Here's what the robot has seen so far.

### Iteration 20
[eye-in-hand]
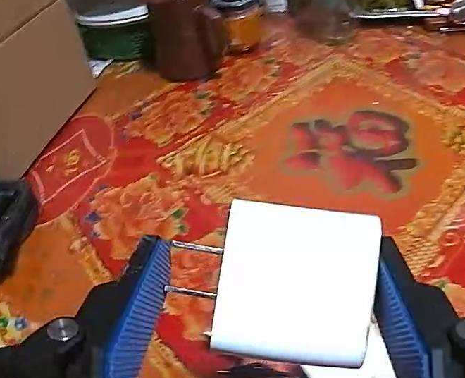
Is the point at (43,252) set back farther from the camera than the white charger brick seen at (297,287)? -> Yes

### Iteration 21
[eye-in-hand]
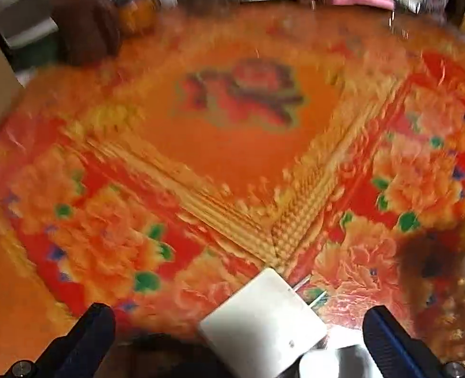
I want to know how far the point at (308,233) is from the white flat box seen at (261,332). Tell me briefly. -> Around 8.2 cm, point to point.
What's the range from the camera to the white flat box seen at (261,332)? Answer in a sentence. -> The white flat box seen at (261,332) sits about 12.8 cm away.
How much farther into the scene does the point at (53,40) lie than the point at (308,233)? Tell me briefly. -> Roughly 18.9 cm.
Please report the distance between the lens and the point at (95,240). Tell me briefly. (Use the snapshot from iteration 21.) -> Roughly 20.0 cm from the viewpoint.
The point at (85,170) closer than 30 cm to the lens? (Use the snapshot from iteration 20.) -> No
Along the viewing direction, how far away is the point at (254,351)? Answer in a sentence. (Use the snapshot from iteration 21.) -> It's 12.3 cm away.
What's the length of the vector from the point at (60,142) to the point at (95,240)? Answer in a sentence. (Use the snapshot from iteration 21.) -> I get 13.9 cm.
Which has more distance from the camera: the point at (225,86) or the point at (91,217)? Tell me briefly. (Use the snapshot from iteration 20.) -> The point at (225,86).
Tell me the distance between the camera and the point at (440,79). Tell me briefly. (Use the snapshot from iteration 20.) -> 45.7 cm or so.
